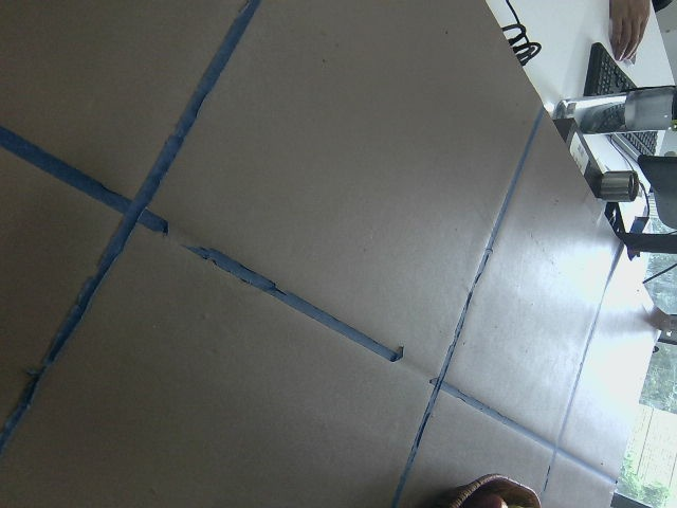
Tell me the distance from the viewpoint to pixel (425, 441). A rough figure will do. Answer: 56 centimeters.
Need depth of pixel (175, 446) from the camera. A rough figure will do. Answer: 35 centimeters.
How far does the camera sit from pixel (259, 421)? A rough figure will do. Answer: 40 centimeters.
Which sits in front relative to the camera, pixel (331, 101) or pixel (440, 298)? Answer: Pixel (331, 101).
